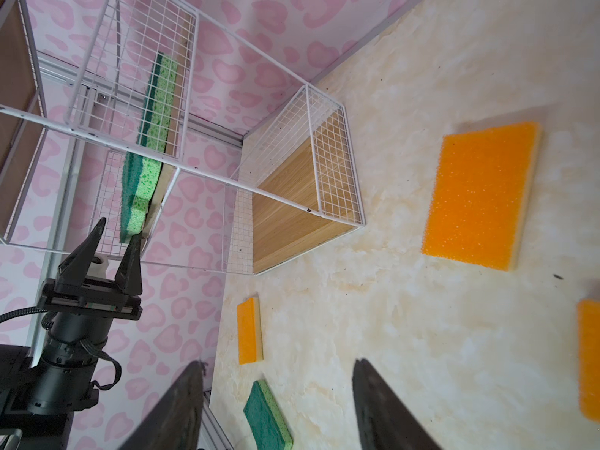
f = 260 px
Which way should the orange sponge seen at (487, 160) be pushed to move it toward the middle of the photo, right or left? left
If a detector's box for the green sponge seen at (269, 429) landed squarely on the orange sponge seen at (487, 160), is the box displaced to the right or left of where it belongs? right
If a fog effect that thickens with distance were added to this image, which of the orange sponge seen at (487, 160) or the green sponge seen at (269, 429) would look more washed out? the green sponge
